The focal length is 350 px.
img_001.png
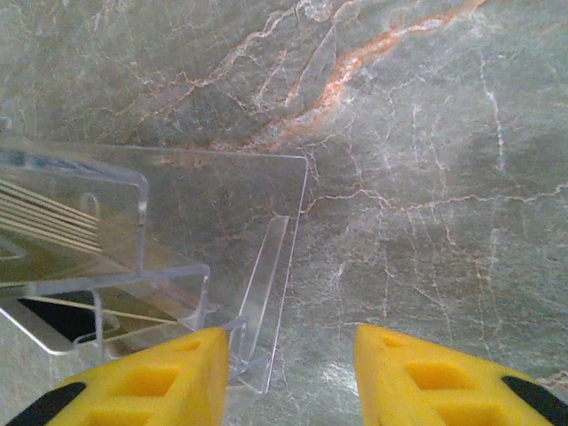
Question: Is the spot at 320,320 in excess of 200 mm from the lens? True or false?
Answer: False.

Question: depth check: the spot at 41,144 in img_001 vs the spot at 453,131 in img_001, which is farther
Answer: The spot at 41,144 in img_001.

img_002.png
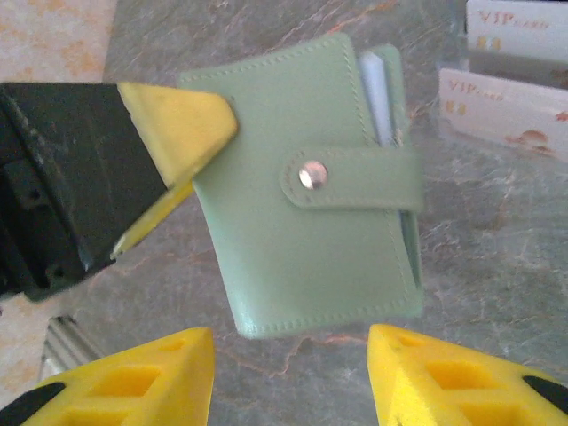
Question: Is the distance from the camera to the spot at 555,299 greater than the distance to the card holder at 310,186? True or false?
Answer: True.

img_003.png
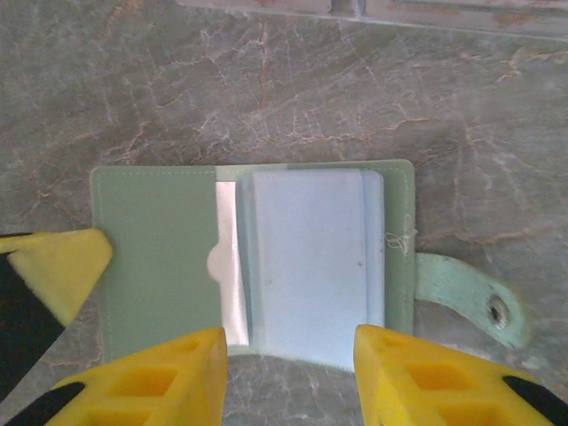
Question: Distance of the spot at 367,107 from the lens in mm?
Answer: 155 mm.

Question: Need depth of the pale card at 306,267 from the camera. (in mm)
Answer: 162 mm.

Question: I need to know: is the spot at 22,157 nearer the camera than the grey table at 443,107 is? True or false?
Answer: False.

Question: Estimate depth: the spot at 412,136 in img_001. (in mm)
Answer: 106 mm.

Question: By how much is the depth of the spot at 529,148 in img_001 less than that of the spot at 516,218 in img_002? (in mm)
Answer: 121 mm.

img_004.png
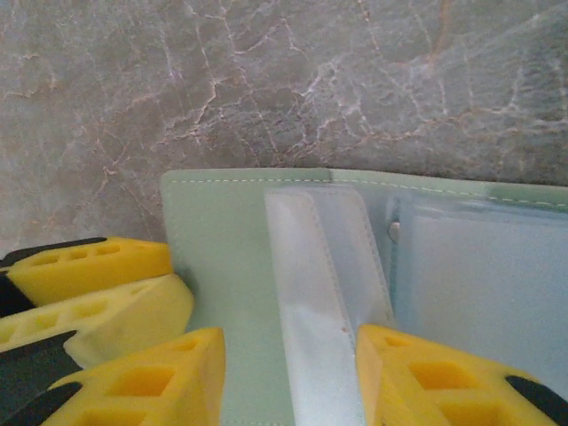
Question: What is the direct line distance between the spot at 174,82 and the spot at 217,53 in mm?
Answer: 28 mm.

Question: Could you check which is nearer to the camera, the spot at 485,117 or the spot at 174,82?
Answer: The spot at 485,117.

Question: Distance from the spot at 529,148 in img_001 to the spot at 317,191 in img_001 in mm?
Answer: 63 mm.

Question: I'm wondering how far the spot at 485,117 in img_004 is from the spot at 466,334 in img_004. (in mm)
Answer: 51 mm.

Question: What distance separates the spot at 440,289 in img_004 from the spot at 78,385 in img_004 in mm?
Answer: 79 mm.

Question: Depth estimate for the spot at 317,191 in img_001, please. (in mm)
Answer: 124 mm.

